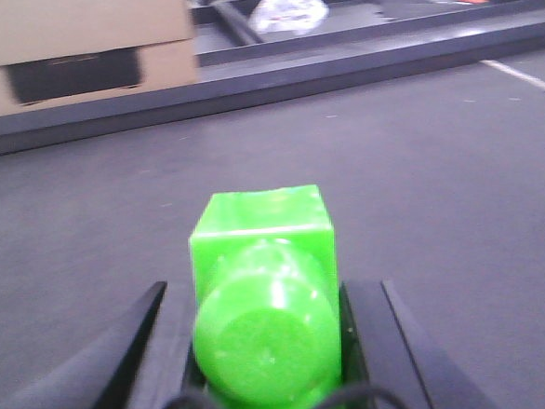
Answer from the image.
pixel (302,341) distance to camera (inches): 3
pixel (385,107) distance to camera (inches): 38
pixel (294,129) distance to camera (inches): 36
